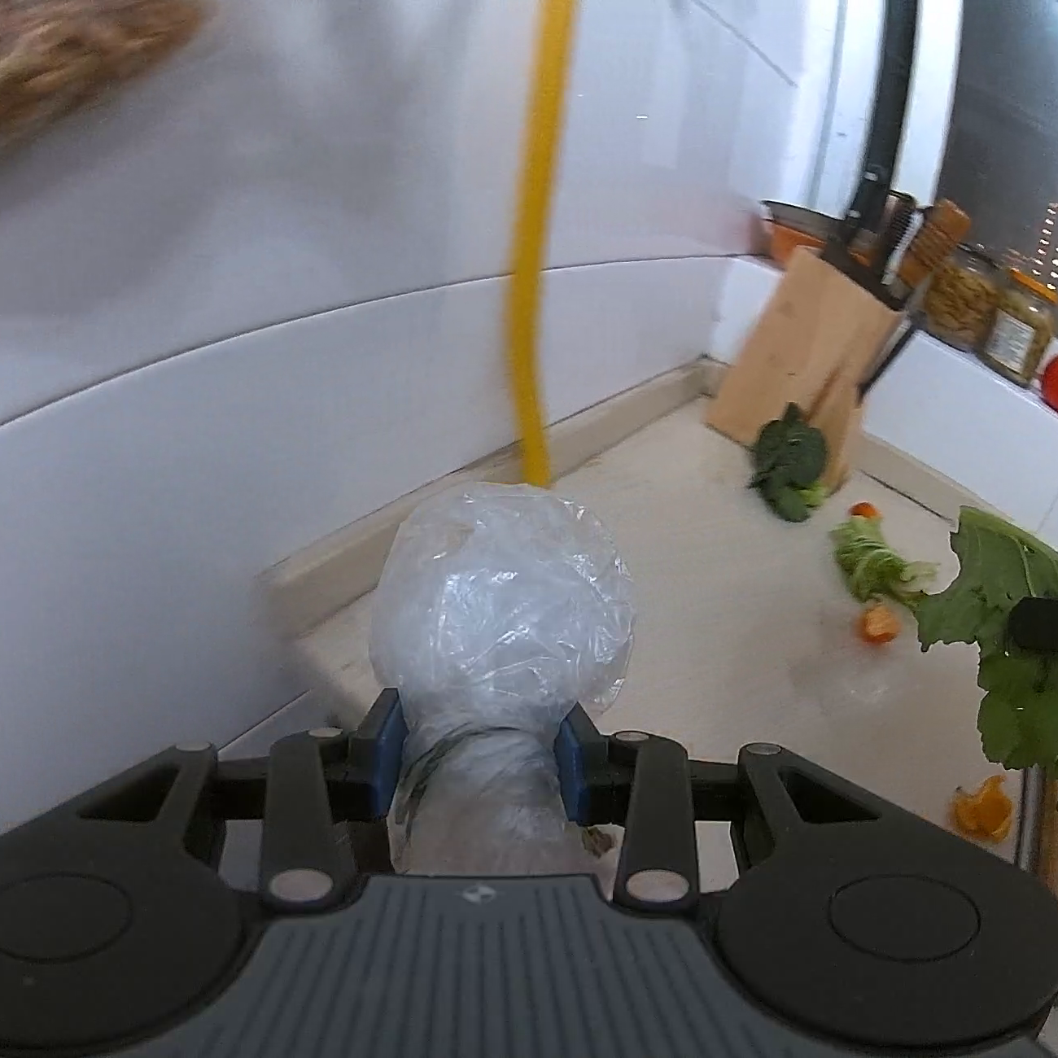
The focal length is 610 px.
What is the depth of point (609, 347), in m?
0.473
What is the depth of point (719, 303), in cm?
61.2
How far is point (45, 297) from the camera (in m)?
0.158
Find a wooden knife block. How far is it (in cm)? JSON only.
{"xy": [819, 336], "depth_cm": 45.6}
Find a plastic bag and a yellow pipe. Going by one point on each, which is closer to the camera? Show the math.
Plastic bag: pixel (502, 601), depth: about 13.9 cm
Yellow pipe: pixel (543, 133), depth: about 27.4 cm
Comparison: 13.9 < 27.4
Answer: plastic bag
